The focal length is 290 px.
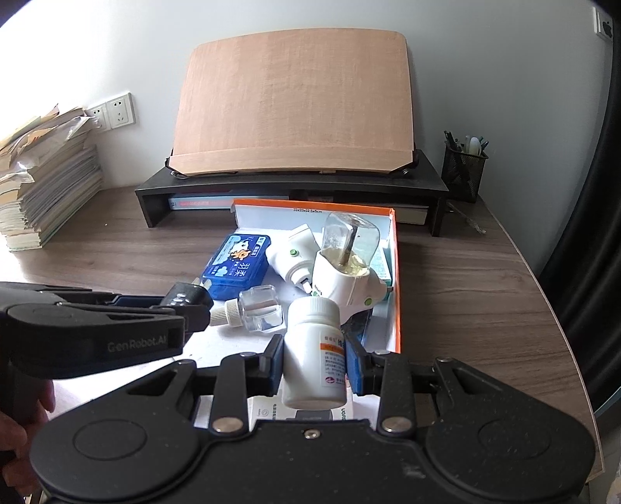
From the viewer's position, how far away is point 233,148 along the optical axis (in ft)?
1.345

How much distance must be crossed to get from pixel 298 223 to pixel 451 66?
1.406 ft

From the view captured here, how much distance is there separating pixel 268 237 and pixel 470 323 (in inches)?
10.15

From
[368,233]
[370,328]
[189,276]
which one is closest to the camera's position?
[368,233]

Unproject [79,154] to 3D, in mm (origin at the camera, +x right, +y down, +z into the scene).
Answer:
(-603, -306, 527)

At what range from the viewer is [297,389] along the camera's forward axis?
11.5 cm

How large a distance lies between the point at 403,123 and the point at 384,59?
0.123 m

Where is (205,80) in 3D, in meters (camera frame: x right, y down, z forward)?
(-0.184, -0.333, 0.401)

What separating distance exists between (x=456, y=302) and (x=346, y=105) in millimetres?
317

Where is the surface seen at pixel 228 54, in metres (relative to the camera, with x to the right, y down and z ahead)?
(-0.146, -0.384, 0.390)

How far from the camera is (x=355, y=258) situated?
8.99 inches

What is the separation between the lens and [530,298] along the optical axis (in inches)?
11.75

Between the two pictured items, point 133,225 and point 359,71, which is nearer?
point 359,71

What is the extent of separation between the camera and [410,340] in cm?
27.0

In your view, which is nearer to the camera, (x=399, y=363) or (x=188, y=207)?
(x=399, y=363)

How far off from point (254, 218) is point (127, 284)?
0.683 feet

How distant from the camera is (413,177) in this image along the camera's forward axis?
38.7 cm

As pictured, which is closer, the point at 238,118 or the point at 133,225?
the point at 238,118

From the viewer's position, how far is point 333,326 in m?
0.136

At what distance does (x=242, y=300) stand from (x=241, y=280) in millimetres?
27

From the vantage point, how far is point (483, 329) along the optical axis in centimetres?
27.1

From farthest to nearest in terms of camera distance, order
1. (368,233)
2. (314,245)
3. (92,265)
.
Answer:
(92,265) > (314,245) > (368,233)

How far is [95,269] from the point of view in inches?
14.83
